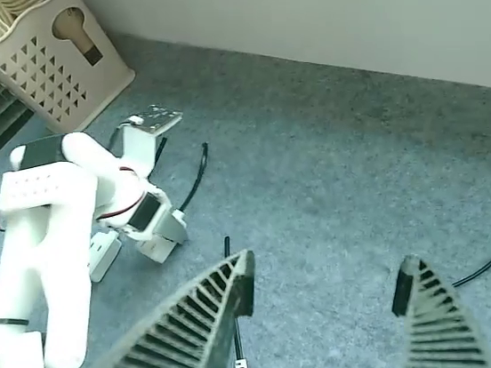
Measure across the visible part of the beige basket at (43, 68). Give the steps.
Physical size: about 15.8 cm
Opposite edges: (20, 16), (106, 106)
Size in the image = sqrt((106 - 20)^2 + (106 - 16)^2) = 124 px
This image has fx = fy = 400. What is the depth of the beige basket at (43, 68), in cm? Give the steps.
Depth = focal length * physical size / size in the image = 400 * 15.8 / 124 = 51.0 cm
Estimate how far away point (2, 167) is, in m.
0.576
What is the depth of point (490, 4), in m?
0.375
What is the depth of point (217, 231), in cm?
43.2
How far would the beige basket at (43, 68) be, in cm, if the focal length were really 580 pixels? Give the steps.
Depth = focal length * physical size / size in the image = 580 * 15.8 / 124 = 73.9 cm
